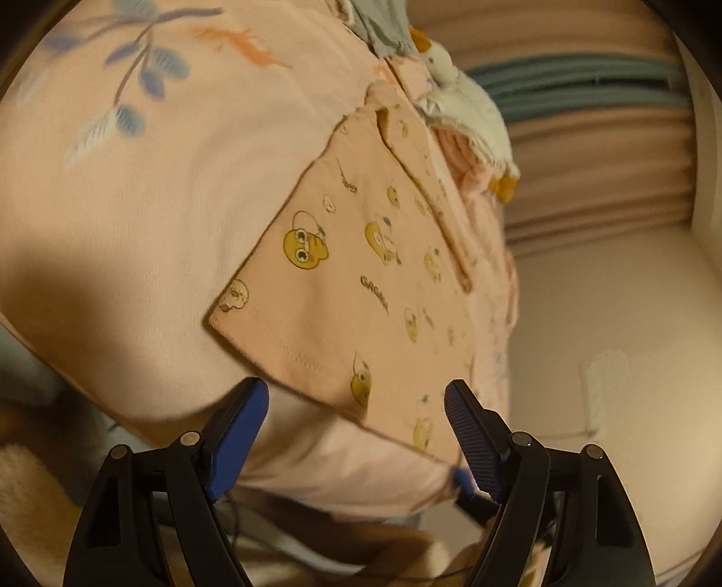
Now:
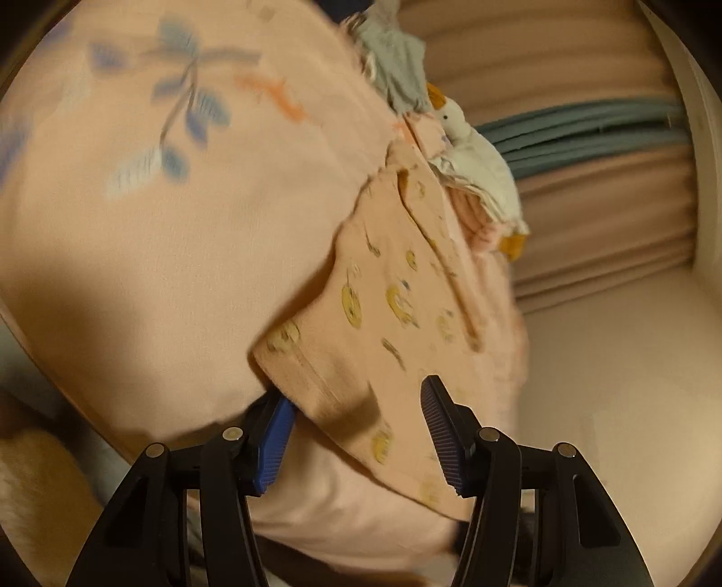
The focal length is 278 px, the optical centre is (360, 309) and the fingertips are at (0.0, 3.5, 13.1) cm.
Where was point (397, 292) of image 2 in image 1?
[377, 229]
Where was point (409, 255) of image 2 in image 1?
[390, 191]
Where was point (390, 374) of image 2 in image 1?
[371, 315]
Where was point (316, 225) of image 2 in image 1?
[282, 165]
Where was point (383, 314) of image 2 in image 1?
[361, 251]
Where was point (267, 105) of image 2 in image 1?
[229, 54]
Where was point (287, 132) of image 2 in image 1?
[251, 77]
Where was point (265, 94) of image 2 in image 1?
[226, 44]
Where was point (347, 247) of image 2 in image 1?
[318, 184]
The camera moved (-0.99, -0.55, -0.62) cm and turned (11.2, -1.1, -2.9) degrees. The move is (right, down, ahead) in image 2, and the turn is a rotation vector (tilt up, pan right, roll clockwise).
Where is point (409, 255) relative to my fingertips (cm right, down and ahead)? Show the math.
In image 1: (390, 191)
Lens distortion: too large to triangulate
Depth: about 25.3 cm
Right of the camera: about 4.6 cm
Down from the camera: about -5.0 cm
From the fingertips = (right, down, depth) - fingertips = (4.6, -5.0, 25.3) - (0.0, 3.5, 13.1) = (4.6, -8.5, 12.2) cm
Would closing now pinch that exact spot? no
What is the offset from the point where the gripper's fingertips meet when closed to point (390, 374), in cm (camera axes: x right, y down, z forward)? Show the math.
In image 1: (371, 315)
Lens distortion: small
Corrected for the turn = (371, 315) rotated by (-11.2, 1.1, 2.9) degrees = (375, 371)
Shift in x = 375 - 390 = -15 px
Pixels from centre = 375 - 360 = 15 px
Depth = (focal length * move right - pixels from centre * move ahead) / shift = (278 * (-0.99) - 15 * (-0.62)) / (-15) = (-275.22 - (-9.3)) / (-15) = -265.92 / (-15) = 17.7 cm
Right of the camera: about 2.0 cm
Down from the camera: about 4.3 cm
From the fingertips = (right, down, depth) - fingertips = (2.0, 4.3, 17.7) - (0.0, 3.5, 13.1) = (2.0, 0.8, 4.6) cm
Would closing now pinch that exact spot? no
